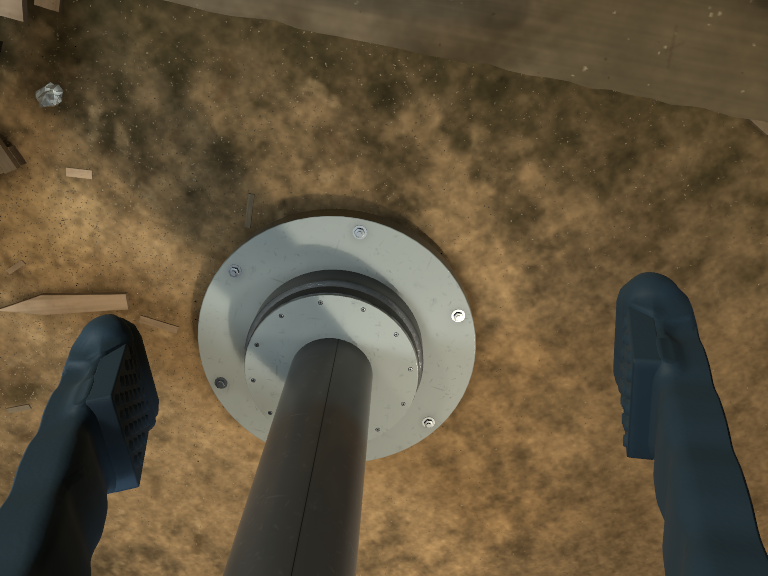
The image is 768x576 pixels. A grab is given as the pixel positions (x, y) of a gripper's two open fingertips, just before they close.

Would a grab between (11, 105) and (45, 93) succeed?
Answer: No

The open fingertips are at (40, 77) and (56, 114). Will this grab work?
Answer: Yes

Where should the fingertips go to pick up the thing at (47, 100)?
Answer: [[28, 97], [73, 90]]

